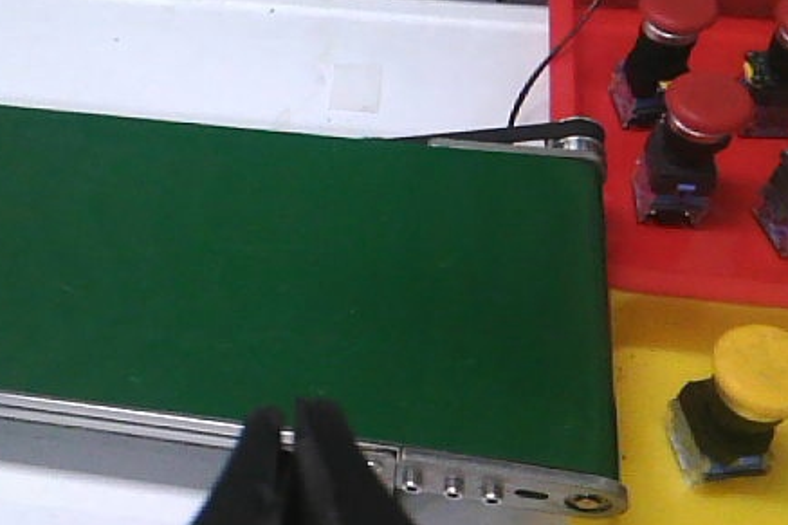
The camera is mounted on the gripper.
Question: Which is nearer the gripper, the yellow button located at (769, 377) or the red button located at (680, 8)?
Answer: yellow button

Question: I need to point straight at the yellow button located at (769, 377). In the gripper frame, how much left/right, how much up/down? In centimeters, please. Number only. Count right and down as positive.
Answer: 17, 9

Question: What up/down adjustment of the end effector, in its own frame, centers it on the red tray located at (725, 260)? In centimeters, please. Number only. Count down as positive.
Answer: 10

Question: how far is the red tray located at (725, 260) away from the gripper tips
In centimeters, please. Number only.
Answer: 39

